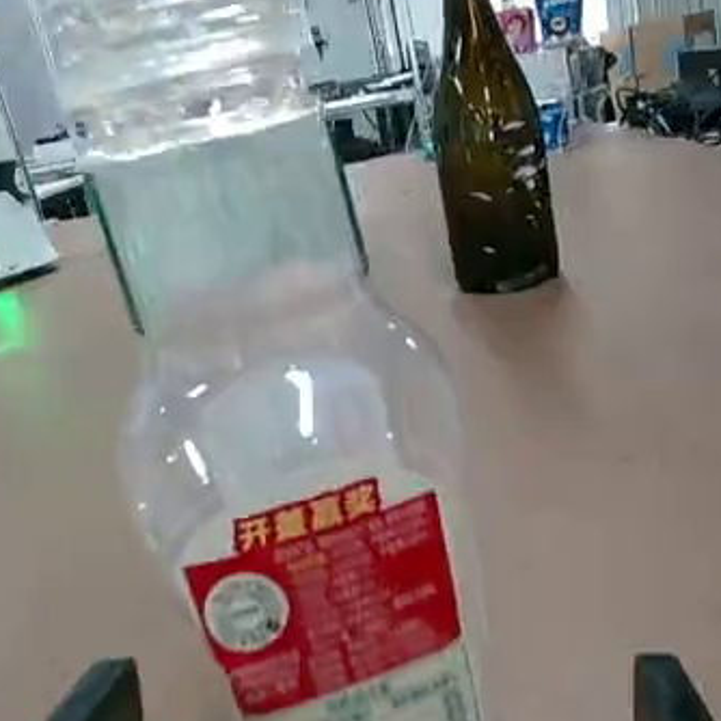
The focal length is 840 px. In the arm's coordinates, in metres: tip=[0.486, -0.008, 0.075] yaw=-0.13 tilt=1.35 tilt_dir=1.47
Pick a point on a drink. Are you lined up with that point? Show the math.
Drink: at (314, 560)
Going straight down, the gripper lands at: (395, 659)
Error right in the image ≈ -0.006 m
Error up in the image ≈ -0.019 m (measured parallel to the ground, though from here the point appears above the landing spot)
Image right, in the arm's axes = (cos(yaw), sin(yaw)) = (cos(-0.13), sin(-0.13)) = (0.992, -0.130)
Image up, in the arm's axes = (-sin(yaw), cos(yaw)) = (0.130, 0.992)
Move = error right · image right + error up · image up = -0.006 · (0.992, -0.130) + (-0.019) · (0.130, 0.992) = (-0.008, -0.018) m
New position = tip + move = (0.486, -0.008) + (-0.008, -0.018) = (0.478, -0.026) m
Distance to move = √((-0.008)² + (-0.018)²) = 0.01970 m
Lined up (within 0.02 m)? 0.01970 < 0.02, so yes
